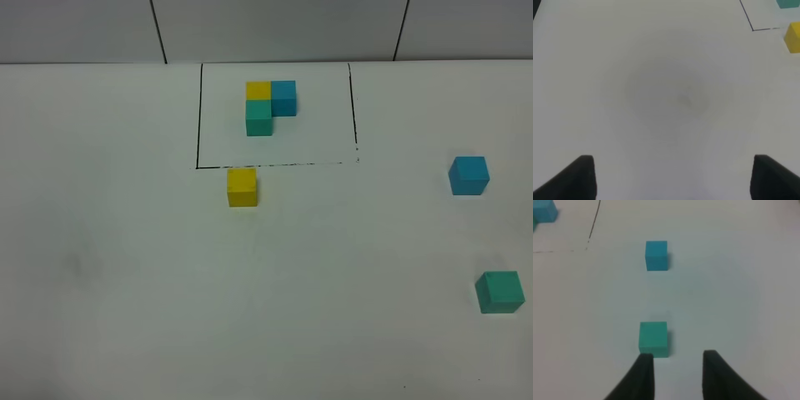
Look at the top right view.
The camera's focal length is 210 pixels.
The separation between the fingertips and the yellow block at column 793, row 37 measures 15 in.
